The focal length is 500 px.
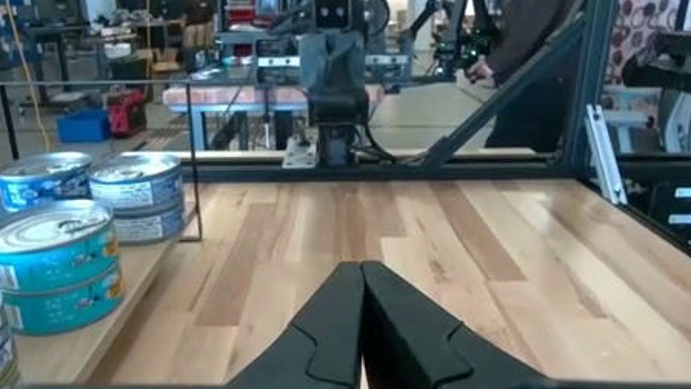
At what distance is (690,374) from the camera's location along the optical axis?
1.176 feet

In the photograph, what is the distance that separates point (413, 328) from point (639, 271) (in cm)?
51.1

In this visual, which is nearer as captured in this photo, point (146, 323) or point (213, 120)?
point (146, 323)

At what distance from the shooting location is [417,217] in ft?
2.08

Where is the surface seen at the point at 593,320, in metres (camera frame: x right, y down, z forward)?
(0.205, 0.105, 0.421)

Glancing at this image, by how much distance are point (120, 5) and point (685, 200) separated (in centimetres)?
424.1

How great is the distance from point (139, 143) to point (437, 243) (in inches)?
168.27

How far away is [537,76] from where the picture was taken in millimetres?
723

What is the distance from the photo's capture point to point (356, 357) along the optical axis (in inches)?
2.55

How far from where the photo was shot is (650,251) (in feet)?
1.77

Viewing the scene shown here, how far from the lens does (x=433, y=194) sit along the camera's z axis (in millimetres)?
715

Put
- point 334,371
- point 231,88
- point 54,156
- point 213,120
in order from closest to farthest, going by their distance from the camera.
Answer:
point 334,371 → point 54,156 → point 231,88 → point 213,120

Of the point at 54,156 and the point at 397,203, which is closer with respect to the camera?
the point at 54,156

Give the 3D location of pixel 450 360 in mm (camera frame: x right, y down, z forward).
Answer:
(13, 21, 64)

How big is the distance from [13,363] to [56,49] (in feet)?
15.19

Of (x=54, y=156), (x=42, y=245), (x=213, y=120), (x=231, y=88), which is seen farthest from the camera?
(x=213, y=120)

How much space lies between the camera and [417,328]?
0.07 metres

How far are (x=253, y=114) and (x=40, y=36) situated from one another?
3201 mm

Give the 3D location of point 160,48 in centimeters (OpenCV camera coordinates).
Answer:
(-152.3, -120.3, 403.0)

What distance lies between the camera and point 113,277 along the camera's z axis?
34.5 centimetres

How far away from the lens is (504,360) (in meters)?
0.07

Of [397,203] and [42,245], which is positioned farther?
[397,203]
